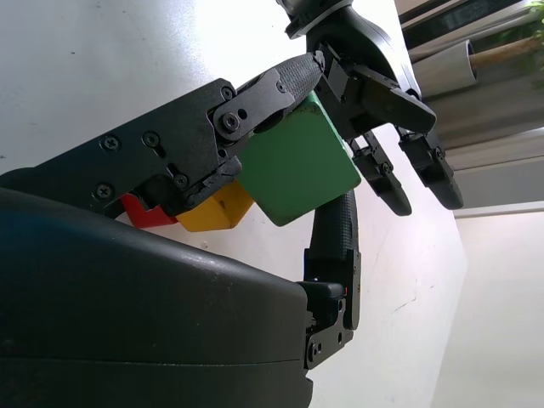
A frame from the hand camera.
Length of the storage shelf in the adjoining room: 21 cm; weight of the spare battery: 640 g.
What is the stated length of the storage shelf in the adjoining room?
The stated length of the storage shelf is 21 cm.
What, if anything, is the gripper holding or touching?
A green block
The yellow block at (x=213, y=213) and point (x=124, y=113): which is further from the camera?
point (x=124, y=113)
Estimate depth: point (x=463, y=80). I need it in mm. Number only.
1079
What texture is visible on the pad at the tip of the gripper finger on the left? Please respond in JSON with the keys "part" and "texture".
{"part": "fingertip pad", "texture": "fine raised grid or ribbing"}
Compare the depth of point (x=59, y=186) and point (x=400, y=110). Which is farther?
point (x=400, y=110)
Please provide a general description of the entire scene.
Black mechanical fingers extend over a pale, smooth surface on which several brightly coloured objects are gathered. Beyond the surface, a pale wall, a plant pot and some greenery are visible, and the view appears tilted onto its side.
